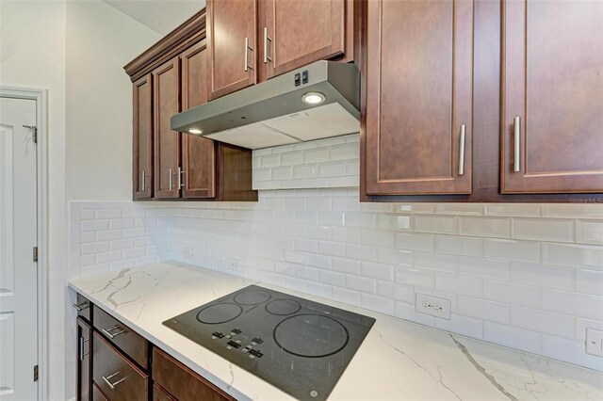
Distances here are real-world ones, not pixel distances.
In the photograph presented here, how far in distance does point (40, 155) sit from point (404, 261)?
2.24 metres

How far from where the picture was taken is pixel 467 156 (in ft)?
2.29

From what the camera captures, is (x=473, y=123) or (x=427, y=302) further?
(x=427, y=302)

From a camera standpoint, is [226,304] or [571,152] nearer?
[571,152]

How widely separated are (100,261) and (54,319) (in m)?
0.42

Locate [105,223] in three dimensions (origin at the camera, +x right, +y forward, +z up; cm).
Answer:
(-141, 187, -17)

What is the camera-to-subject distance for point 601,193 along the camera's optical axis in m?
0.56

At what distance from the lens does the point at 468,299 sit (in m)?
1.00

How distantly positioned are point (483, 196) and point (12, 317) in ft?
8.45

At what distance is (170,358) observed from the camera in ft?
3.22

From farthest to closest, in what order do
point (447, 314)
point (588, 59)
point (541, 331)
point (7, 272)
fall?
1. point (7, 272)
2. point (447, 314)
3. point (541, 331)
4. point (588, 59)

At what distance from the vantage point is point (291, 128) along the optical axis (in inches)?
45.3

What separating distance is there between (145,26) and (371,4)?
78.6 inches

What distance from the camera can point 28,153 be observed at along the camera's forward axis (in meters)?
1.63

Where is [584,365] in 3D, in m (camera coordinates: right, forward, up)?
(0.89, 0.82, -0.52)

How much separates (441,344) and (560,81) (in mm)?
878

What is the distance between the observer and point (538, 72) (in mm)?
616

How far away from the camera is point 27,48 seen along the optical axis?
1.61 metres

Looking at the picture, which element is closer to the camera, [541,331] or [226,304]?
[541,331]

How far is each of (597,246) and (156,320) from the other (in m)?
1.62

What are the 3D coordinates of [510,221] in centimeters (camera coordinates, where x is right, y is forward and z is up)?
(74, 92, -8)

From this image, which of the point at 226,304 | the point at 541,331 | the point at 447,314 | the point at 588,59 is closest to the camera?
the point at 588,59

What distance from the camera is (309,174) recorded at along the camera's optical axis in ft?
4.56
